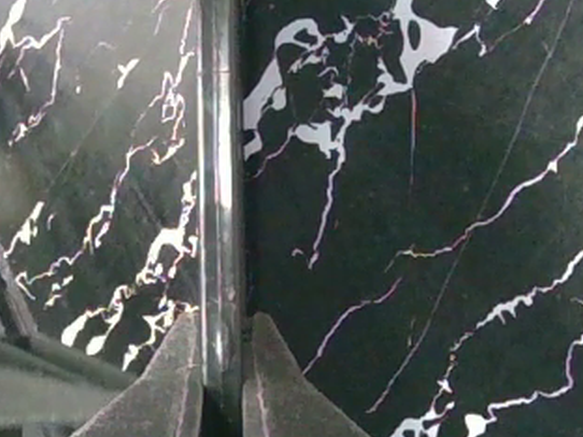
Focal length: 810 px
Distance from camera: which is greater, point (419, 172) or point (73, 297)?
The more distant is point (73, 297).
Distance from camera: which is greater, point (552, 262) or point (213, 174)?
The more distant is point (552, 262).
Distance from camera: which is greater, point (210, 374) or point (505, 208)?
The more distant is point (505, 208).
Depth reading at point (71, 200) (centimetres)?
That's 38.6 cm.
